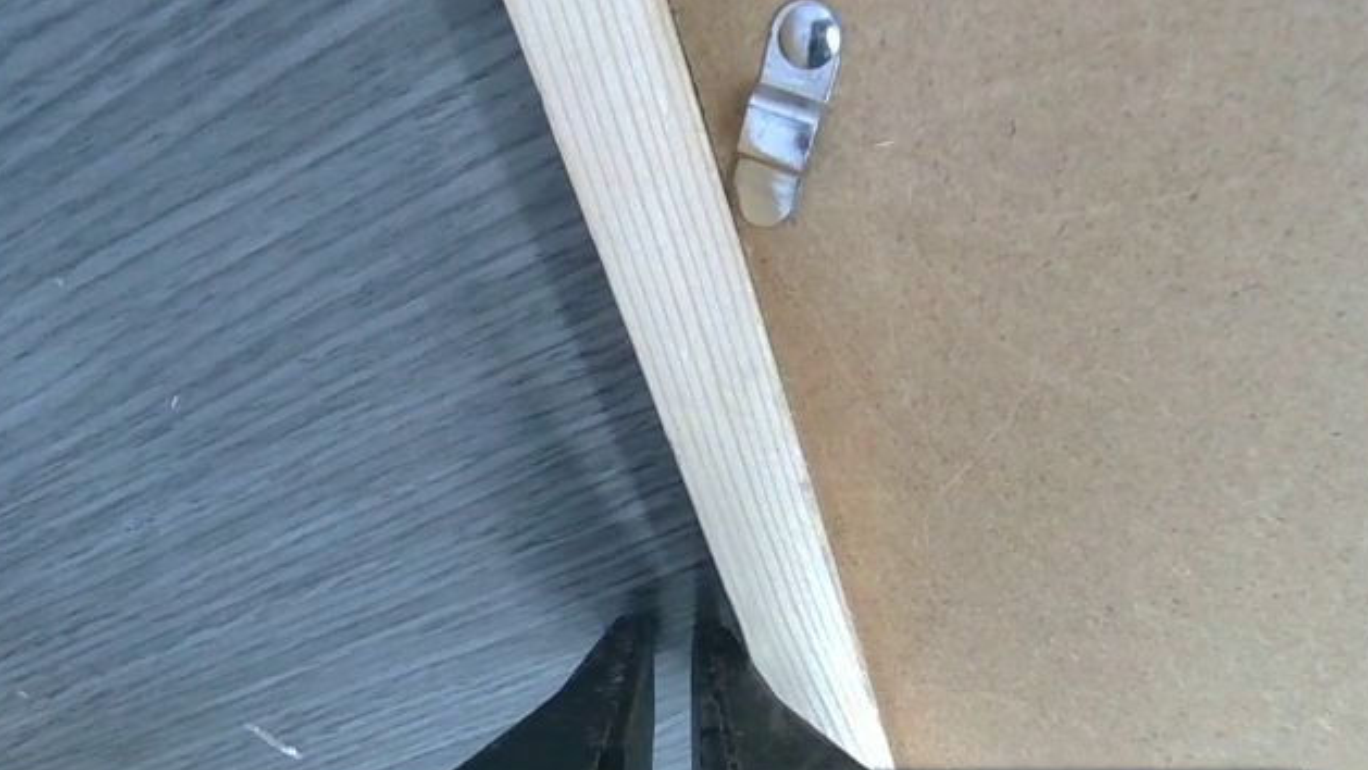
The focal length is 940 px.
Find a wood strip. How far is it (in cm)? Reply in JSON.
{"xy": [605, 55], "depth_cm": 9.8}
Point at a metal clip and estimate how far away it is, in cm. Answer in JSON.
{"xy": [797, 77], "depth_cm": 10.4}
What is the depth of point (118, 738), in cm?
15.9
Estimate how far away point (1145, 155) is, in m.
0.110
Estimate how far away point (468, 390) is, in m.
0.128
